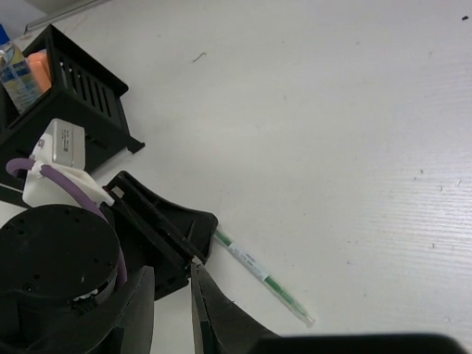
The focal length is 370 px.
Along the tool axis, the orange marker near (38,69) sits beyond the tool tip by 28.4 centimeters.
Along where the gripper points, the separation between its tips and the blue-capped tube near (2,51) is 28.0 centimeters.
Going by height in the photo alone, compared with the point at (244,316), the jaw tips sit higher.
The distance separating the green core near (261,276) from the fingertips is 20.1 centimeters.
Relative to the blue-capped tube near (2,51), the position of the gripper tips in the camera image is lower.
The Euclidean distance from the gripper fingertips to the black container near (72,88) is 30.8 centimeters.
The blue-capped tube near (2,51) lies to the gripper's left.
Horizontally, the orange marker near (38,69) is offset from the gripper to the left.
